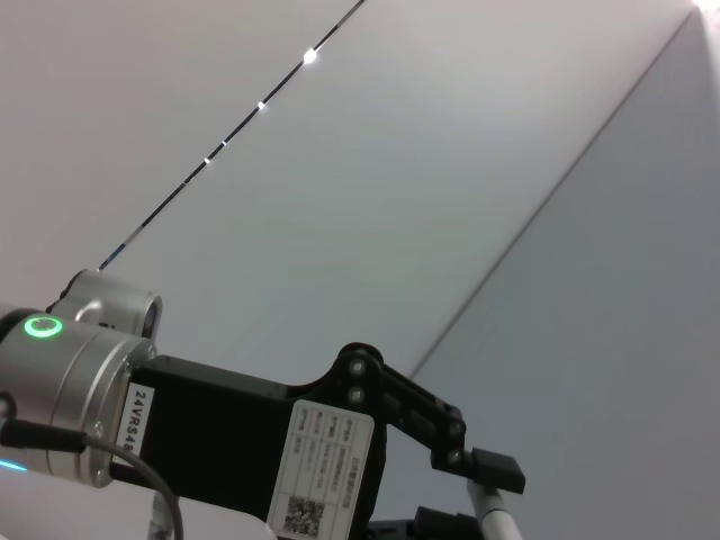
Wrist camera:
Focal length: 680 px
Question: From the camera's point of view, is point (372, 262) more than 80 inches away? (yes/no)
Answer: no

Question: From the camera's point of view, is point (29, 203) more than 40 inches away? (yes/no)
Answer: no

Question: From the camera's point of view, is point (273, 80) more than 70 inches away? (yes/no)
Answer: no

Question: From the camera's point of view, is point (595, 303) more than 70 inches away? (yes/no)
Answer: no

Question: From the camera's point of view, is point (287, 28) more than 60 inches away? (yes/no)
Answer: no

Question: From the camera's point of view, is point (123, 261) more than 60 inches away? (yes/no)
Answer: no

